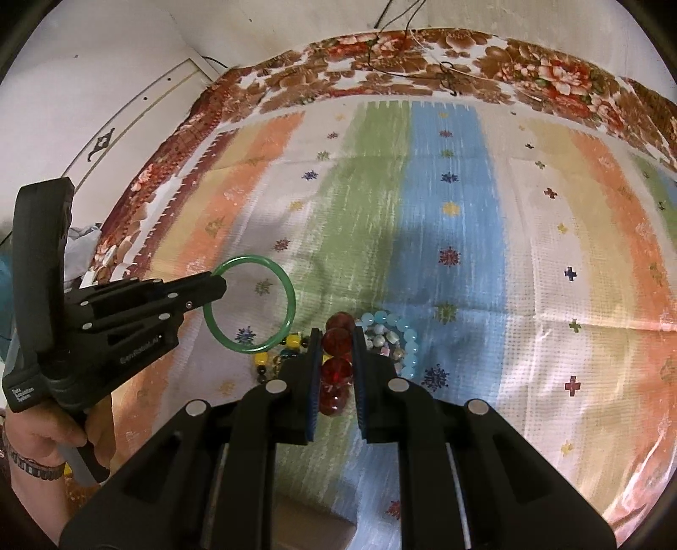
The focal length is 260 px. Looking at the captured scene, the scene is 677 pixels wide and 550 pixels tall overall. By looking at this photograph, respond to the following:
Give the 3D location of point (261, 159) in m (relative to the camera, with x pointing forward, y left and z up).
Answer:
(0.418, 0.138, 0.205)

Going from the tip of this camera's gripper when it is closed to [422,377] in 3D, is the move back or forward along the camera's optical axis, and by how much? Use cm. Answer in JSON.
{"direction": "forward", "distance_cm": 6.5}

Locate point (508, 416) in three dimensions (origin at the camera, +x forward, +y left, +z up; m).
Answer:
(0.155, -0.139, -0.116)

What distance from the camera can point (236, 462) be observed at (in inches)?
1.72

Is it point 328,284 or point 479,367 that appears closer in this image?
point 479,367

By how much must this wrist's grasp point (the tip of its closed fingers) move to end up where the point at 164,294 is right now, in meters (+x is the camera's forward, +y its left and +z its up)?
(0.021, 0.120, 0.023)

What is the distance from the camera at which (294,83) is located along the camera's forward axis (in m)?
0.583

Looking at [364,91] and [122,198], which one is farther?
[122,198]

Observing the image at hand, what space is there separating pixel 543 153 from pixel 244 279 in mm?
463

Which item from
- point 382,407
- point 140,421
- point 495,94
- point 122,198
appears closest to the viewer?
point 382,407

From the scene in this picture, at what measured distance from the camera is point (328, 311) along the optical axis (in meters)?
0.247

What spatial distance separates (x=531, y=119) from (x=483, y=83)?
6.97 inches

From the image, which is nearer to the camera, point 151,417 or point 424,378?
point 424,378

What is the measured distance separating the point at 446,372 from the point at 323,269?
0.156 meters

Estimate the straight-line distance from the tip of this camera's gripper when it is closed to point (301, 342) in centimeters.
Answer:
11.3

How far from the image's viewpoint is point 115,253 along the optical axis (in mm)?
421

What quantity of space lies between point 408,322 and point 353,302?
5.5 centimetres

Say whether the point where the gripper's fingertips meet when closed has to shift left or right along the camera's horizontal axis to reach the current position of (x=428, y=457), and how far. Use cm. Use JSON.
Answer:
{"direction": "right", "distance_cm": 2.0}

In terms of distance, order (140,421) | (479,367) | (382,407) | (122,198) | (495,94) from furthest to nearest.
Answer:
(122,198) → (495,94) → (140,421) → (479,367) → (382,407)

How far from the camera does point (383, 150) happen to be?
0.345 metres

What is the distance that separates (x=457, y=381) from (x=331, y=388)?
4.76 inches

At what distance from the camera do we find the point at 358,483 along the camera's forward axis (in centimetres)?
16.1

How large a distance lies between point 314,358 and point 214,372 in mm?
205

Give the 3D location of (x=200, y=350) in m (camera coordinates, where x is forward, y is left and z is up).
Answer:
(0.257, 0.157, -0.087)

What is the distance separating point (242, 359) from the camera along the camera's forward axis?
0.796 feet

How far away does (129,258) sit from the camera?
402 millimetres

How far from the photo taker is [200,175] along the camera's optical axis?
467 millimetres
